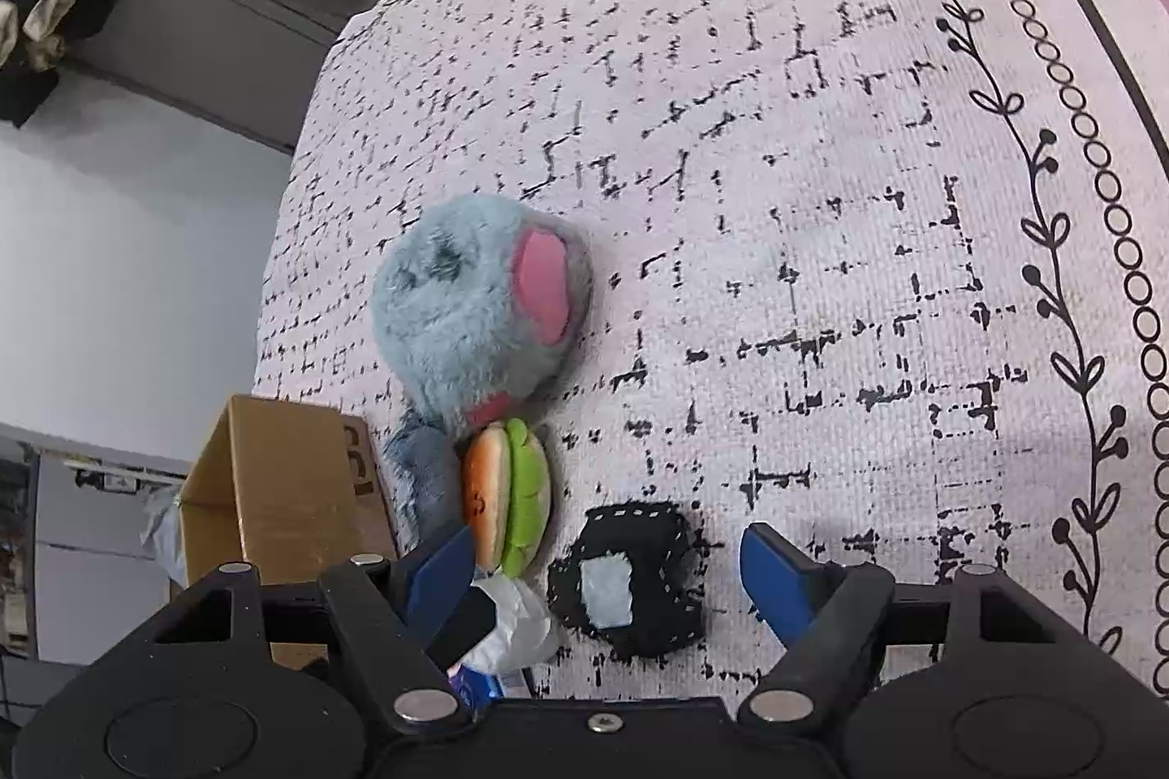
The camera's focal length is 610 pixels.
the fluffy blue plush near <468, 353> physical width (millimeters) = 92
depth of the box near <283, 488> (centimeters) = 28.5
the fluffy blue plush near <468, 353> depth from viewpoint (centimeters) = 21.2
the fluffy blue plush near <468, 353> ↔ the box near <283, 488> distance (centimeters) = 15.5
